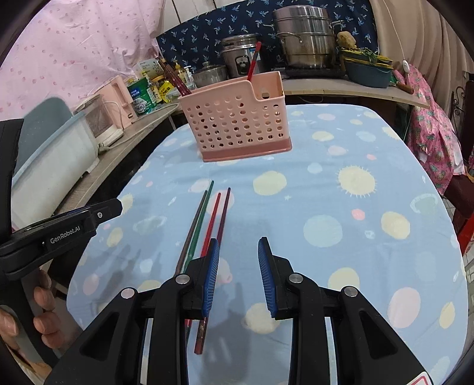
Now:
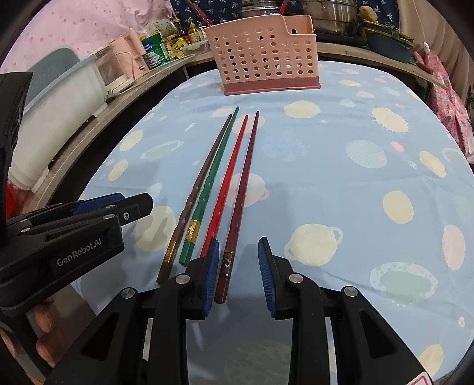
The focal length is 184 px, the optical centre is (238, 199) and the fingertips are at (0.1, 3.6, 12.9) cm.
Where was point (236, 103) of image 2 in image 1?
[211, 176]
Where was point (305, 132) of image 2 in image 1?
[269, 213]
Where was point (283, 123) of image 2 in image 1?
[251, 201]
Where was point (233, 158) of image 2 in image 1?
[205, 243]
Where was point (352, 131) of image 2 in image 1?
[314, 204]
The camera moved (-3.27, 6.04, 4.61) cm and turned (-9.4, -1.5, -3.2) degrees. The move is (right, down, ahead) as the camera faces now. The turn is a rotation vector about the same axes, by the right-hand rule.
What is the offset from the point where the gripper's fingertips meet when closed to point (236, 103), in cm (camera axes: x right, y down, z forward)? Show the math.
In image 1: (211, 176)
Lens distortion: too large to triangulate
Depth ≈ 28.2 cm
Right of the camera ≈ -0.4 cm
Down from the camera ≈ -16.2 cm
Offset = (right, down, depth) - fingertips = (-0.4, -16.2, 28.2) - (0.1, 3.6, 12.9) = (-0.5, -19.8, 15.3) cm
Between the fingers? no
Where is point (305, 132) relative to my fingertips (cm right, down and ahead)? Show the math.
In image 1: (269, 213)
Lens distortion: too large to triangulate
Depth ≈ 19.9 cm
Right of the camera ≈ 8.1 cm
Down from the camera ≈ -7.9 cm
Offset = (right, down, depth) - fingertips = (8.1, -7.9, 19.9) - (0.1, 3.6, 12.9) = (8.0, -11.5, 7.0) cm
Between the fingers? no
